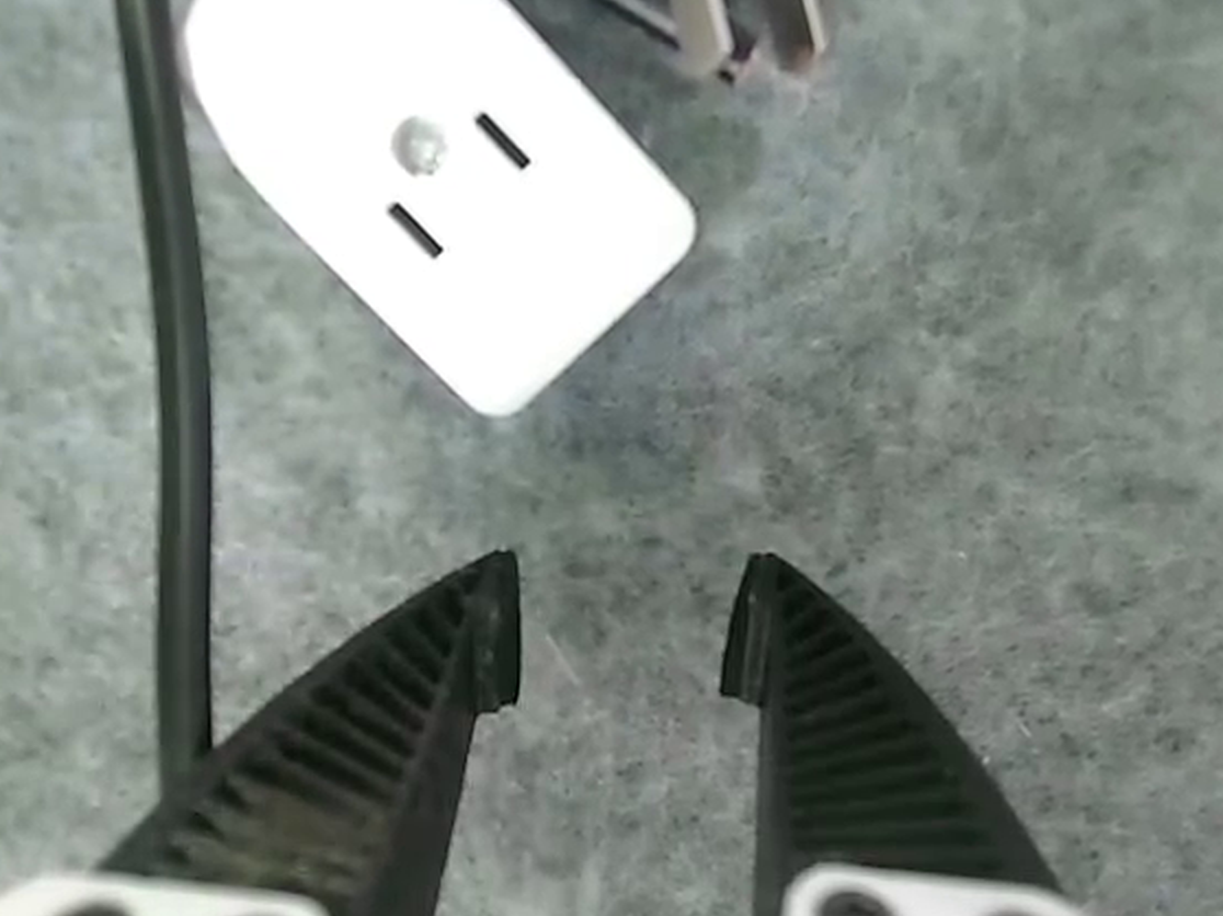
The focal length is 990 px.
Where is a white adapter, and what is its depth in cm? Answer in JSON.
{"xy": [373, 88], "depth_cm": 9.4}
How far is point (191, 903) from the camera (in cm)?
7.0
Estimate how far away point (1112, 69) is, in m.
0.118
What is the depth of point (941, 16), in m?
0.115
